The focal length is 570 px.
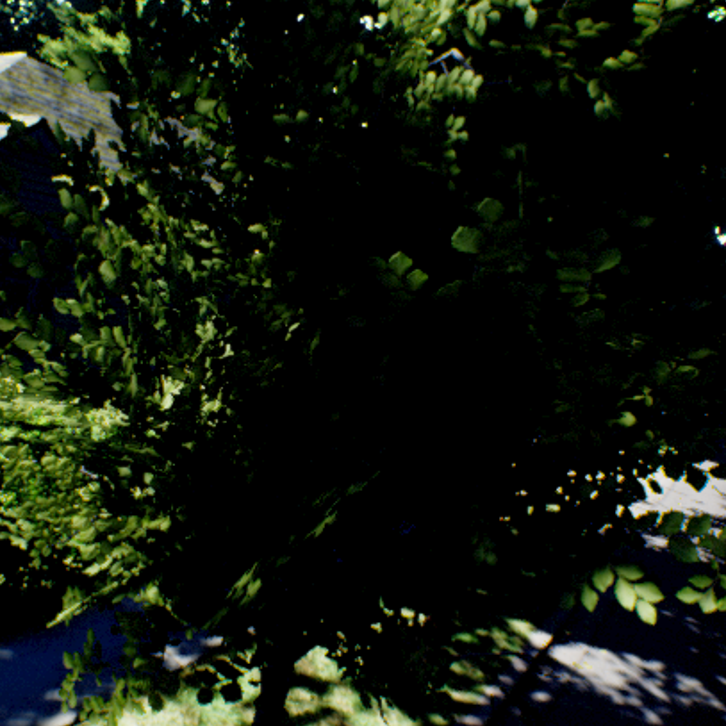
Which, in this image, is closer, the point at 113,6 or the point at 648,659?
the point at 113,6

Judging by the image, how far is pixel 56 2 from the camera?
189 ft

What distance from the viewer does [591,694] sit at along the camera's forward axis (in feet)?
22.0

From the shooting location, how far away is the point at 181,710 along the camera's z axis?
176 inches

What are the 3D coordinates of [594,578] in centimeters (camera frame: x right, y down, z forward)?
(57, 55, 153)

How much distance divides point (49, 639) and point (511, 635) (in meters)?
5.21

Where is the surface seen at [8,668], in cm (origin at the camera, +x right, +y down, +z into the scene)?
(-293, 251, 429)

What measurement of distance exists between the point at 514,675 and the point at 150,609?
5.40 metres

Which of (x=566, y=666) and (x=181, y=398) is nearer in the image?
(x=181, y=398)

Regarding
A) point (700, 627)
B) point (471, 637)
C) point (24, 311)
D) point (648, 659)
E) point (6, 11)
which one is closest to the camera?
point (24, 311)

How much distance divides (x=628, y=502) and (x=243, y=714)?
434cm

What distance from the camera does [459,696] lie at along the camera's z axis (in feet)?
18.9

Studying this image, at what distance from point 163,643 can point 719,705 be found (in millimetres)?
7633

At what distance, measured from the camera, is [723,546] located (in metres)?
1.42

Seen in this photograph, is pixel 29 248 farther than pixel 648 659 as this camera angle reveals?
No

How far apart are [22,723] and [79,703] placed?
16.9 inches

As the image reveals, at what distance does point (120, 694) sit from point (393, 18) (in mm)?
3056

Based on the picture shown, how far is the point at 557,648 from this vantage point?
743cm

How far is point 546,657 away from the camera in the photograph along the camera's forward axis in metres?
7.16

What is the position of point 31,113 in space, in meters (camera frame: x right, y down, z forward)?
(-9.37, -7.00, 14.98)

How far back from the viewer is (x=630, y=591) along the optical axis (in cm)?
147

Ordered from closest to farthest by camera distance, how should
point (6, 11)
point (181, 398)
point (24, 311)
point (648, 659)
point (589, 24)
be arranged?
point (181, 398)
point (589, 24)
point (24, 311)
point (648, 659)
point (6, 11)

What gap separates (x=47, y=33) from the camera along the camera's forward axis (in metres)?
60.8
